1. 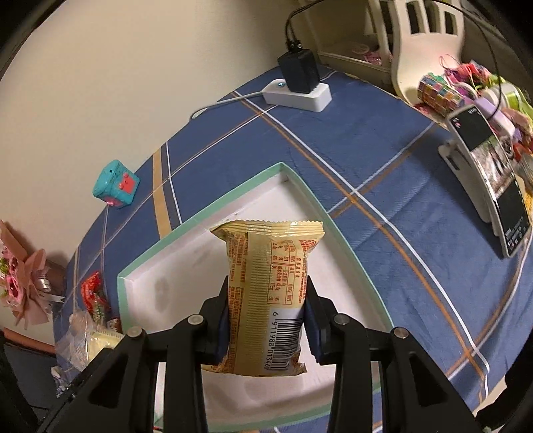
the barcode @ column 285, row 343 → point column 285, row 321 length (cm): 1.2
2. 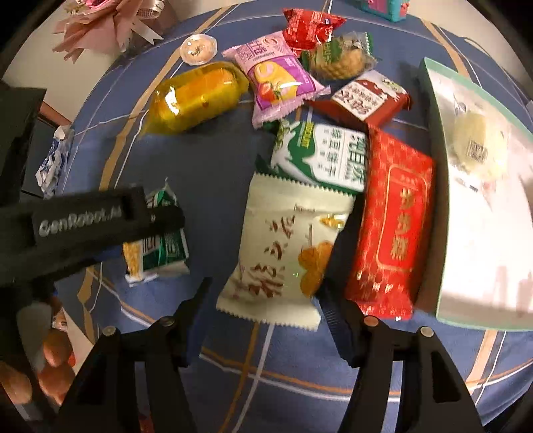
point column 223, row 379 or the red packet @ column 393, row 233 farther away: point column 223, row 379
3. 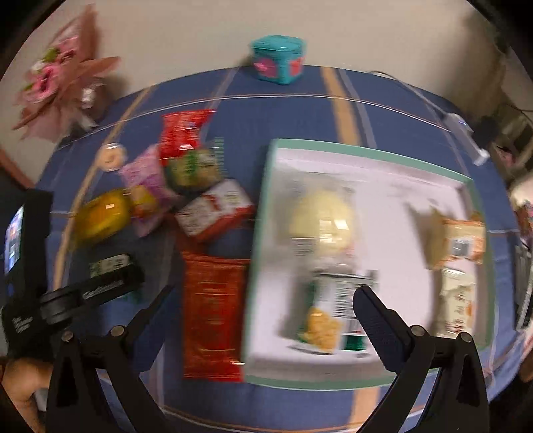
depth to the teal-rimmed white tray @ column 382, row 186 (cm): 20.3
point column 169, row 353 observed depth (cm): 15.2
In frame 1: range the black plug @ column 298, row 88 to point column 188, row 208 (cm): 24.2
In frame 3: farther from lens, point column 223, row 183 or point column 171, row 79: point column 171, row 79
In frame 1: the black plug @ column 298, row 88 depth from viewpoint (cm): 25.2
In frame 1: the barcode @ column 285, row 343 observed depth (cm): 8.9
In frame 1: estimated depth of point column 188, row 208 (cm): 27.8
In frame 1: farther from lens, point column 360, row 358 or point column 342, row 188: point column 342, row 188
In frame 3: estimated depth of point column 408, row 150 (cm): 22.6
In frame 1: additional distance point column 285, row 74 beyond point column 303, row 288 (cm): 14.5
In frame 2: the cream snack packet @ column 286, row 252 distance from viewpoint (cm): 11.0
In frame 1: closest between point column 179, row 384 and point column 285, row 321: point column 179, row 384
